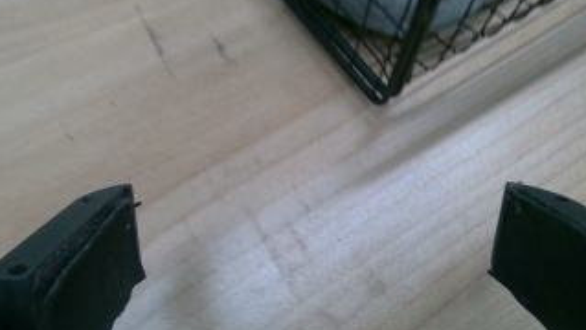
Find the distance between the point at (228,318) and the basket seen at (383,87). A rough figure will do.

Best guess: 9 centimetres.

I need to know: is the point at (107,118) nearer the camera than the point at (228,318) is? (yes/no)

no

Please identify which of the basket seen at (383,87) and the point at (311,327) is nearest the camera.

the point at (311,327)

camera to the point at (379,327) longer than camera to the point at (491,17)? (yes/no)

no

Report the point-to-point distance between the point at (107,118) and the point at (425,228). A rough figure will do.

Straight line: 11 centimetres.

